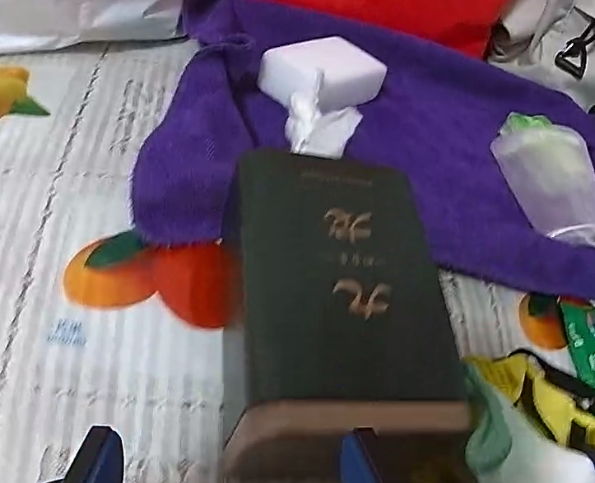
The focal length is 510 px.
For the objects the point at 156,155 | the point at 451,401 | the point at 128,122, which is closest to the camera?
the point at 451,401

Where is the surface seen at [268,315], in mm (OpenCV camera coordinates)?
(-9, 24, 160)

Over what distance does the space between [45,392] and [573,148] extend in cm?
39.4

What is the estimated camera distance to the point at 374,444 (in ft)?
0.332

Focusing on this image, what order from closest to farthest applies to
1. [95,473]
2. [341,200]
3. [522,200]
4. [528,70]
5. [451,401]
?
[95,473]
[451,401]
[341,200]
[522,200]
[528,70]

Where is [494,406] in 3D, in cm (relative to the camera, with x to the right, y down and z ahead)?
(6.9, 5.4, 15.7)

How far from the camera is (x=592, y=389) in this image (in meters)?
0.221

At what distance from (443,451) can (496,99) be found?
346 mm

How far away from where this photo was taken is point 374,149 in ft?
1.074

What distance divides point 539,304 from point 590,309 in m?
0.047

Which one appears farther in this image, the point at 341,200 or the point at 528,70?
the point at 528,70

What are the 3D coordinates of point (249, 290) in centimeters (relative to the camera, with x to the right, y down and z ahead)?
(-1.6, 1.6, 16.7)

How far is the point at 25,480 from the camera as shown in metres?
0.155

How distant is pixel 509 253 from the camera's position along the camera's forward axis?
26.3 centimetres

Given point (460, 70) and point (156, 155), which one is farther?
point (460, 70)

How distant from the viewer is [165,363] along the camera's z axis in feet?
0.667

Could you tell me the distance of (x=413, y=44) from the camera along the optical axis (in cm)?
39.4

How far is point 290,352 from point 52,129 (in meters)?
0.211

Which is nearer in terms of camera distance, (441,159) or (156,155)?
(156,155)

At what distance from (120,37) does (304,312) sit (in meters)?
0.266

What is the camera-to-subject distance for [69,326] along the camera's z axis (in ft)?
0.661

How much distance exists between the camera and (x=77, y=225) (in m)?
0.235

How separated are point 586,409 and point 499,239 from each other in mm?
100
